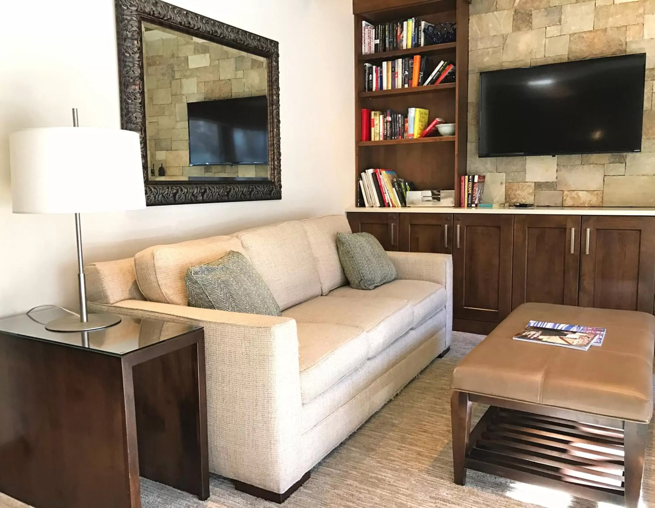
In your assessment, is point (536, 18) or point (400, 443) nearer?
point (400, 443)

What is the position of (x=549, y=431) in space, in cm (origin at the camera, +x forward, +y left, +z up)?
(217, -87, -69)

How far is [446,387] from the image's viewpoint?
9.29 ft

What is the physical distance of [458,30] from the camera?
12.8ft

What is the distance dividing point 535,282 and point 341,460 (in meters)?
2.11

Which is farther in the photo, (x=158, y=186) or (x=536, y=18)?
(x=536, y=18)

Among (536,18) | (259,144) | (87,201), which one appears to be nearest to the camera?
(87,201)

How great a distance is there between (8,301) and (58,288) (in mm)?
212

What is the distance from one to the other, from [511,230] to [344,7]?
6.76 ft

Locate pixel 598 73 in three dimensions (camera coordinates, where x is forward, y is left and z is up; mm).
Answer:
(3602, -1766, 1173)

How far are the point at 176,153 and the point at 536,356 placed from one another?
1.87 metres

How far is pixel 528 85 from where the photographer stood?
3.82m

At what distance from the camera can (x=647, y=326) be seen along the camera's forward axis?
93.5 inches

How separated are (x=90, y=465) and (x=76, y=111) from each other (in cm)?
110

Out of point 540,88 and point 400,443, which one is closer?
point 400,443

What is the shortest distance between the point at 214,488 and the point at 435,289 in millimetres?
1726

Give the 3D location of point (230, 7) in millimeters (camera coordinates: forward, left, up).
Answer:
(3006, 526, 1341)

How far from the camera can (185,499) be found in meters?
1.86

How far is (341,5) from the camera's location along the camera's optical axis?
13.4 ft

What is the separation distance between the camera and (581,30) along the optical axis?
3.75 meters

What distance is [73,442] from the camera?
5.55 ft

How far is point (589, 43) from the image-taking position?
373 centimetres

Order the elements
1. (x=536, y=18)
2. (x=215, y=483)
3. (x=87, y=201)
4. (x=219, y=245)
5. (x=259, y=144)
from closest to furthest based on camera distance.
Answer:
(x=87, y=201)
(x=215, y=483)
(x=219, y=245)
(x=259, y=144)
(x=536, y=18)
